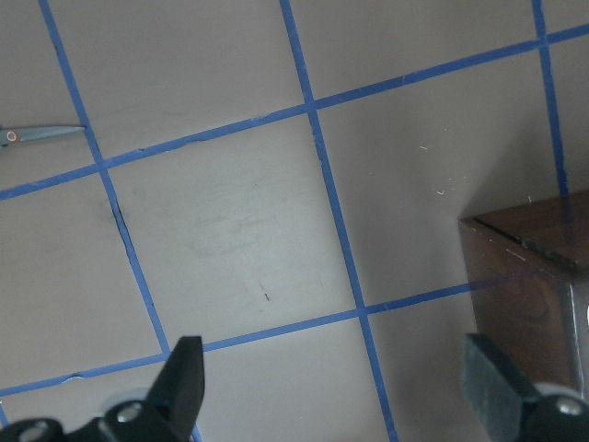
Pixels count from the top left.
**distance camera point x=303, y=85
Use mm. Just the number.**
453

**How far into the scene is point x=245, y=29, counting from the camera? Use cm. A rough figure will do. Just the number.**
45

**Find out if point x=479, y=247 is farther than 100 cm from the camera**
no

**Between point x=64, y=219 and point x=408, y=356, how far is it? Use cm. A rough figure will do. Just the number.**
43

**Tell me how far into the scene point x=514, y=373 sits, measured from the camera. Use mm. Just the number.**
107

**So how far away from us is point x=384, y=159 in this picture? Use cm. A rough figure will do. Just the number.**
46

